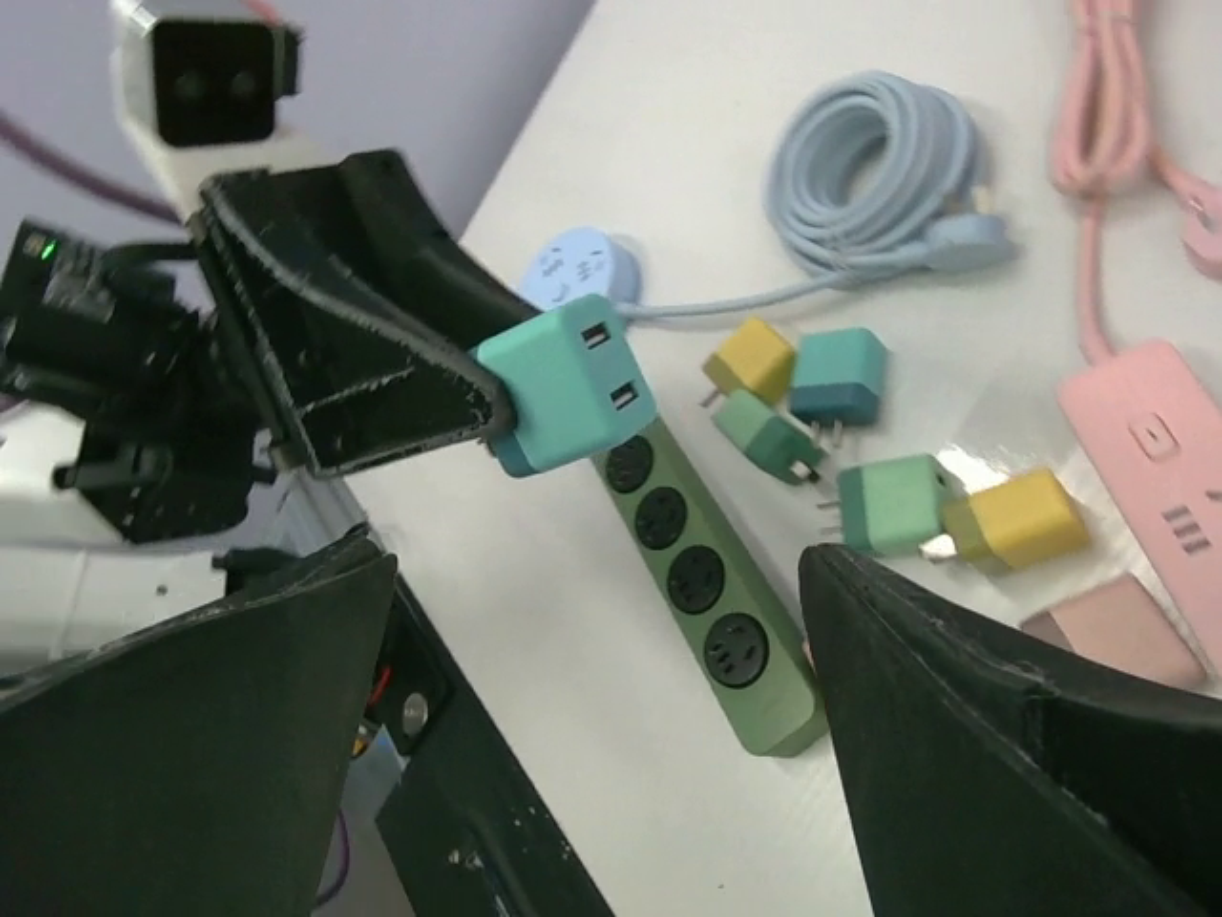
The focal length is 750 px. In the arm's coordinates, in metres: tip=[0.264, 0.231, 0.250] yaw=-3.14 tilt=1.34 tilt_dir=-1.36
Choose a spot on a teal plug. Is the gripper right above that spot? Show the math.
Teal plug: at (778, 447)
Going straight down, the gripper lands at: (982, 663)
Error right in the image ≈ -0.068 m
Error up in the image ≈ 0.107 m
Image right, in the arm's axes = (cos(yaw), sin(yaw)) = (cos(-3.14), sin(-3.14)) = (-1.000, -0.002)
Image up, in the arm's axes = (-sin(yaw), cos(yaw)) = (0.002, -1.000)
Move = error right · image right + error up · image up = -0.068 · (-1.000, -0.002) + 0.107 · (0.002, -1.000) = (0.068, -0.107) m
New position = tip + move = (0.264, 0.231) + (0.068, -0.107) = (0.332, 0.124) m
Length of the move = √(0.068² + (-0.107)²) = 0.127 m
Lined up (within 0.02 m)? 0.127 ≥ 0.02, so no
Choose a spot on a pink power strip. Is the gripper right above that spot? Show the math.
Pink power strip: at (1142, 415)
Going straight down, the gripper lands at: (982, 663)
Error right in the image ≈ 0.080 m
Error up in the image ≈ 0.083 m
Image right, in the arm's axes = (cos(yaw), sin(yaw)) = (cos(-3.14), sin(-3.14)) = (-1.000, -0.002)
Image up, in the arm's axes = (-sin(yaw), cos(yaw)) = (0.002, -1.000)
Move = error right · image right + error up · image up = 0.080 · (-1.000, -0.002) + 0.083 · (0.002, -1.000) = (-0.080, -0.083) m
New position = tip + move = (0.264, 0.231) + (-0.080, -0.083) = (0.184, 0.148) m
Length of the move = √((-0.080)² + (-0.083)²) = 0.115 m
Lined up (within 0.02 m)? 0.115 ≥ 0.02, so no
